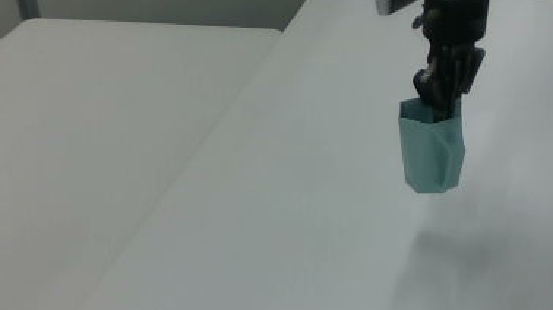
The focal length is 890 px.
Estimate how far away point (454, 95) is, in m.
1.113
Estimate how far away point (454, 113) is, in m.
1.124
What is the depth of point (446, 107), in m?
1.112
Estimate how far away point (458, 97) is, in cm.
111.4
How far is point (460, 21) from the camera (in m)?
1.024
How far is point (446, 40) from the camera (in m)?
1.039
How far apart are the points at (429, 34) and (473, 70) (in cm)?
10.0
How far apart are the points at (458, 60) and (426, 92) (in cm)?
5.3
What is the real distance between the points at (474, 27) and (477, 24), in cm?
0.5
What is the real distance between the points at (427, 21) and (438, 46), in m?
0.032
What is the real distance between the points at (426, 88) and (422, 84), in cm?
1.2
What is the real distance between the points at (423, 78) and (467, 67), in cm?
7.6
